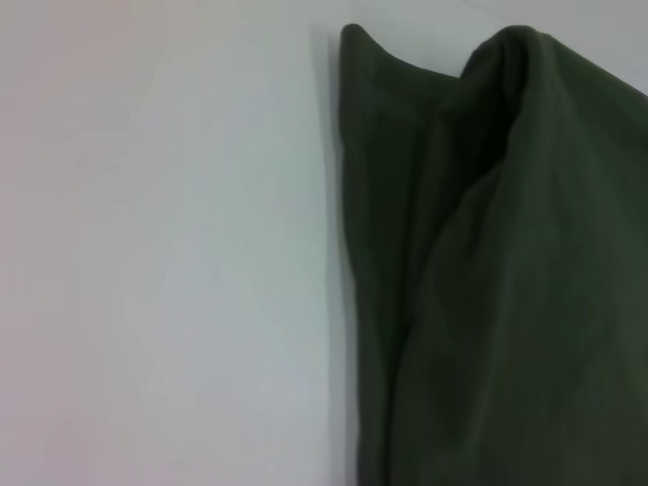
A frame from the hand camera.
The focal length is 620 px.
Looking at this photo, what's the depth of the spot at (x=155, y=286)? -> around 7.9 in
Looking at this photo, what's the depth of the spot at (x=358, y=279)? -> around 9.2 in
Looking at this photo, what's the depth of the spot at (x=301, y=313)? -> around 8.5 in
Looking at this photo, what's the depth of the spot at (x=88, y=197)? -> around 8.1 in
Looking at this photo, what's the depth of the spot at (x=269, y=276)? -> around 8.6 in
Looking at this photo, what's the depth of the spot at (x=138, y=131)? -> around 8.9 in
